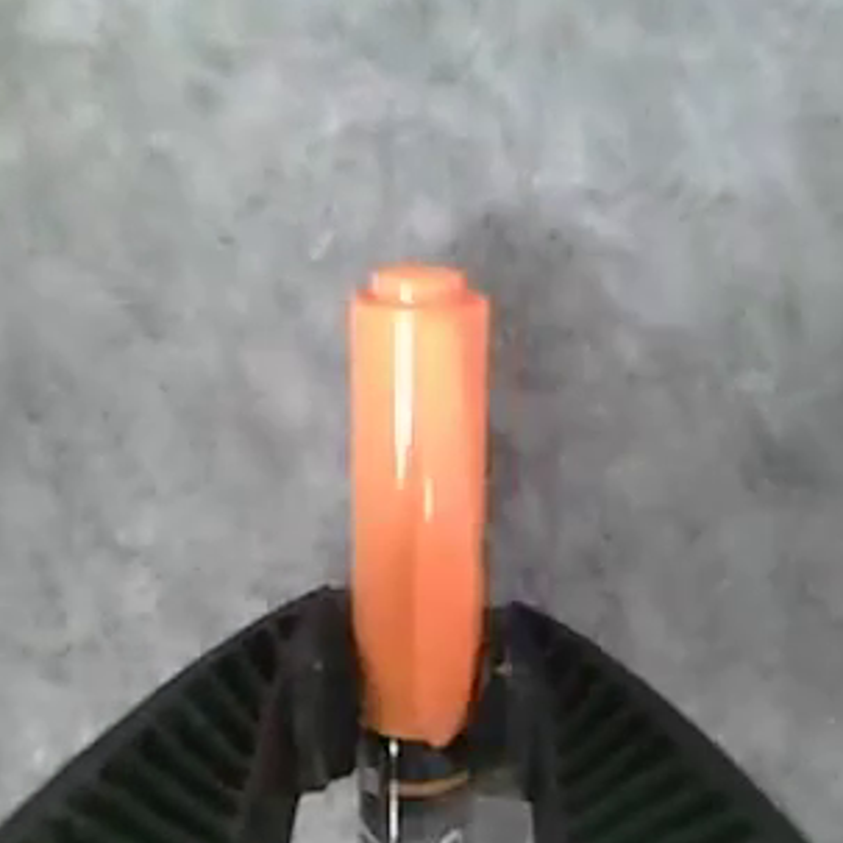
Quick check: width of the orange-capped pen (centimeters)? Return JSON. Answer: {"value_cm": 1.2}
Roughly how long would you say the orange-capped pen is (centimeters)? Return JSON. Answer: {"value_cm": 4.3}
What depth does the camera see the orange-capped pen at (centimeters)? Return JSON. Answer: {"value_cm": 10.7}
